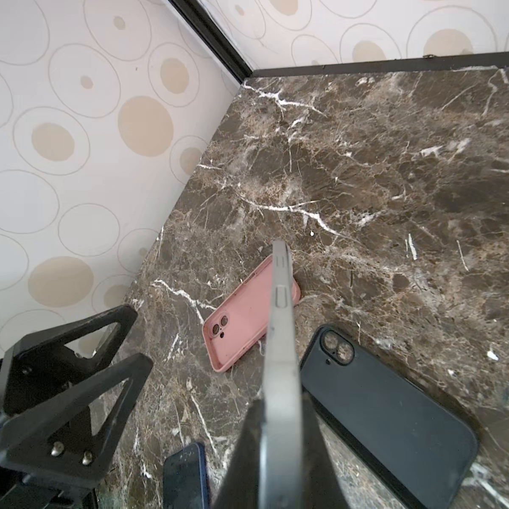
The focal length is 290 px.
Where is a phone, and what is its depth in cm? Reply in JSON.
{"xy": [407, 437], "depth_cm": 22.6}
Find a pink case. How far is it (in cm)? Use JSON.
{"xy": [246, 306], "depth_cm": 37.5}
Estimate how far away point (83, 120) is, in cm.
50.5
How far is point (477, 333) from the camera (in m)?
0.22
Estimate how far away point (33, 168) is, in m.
0.48
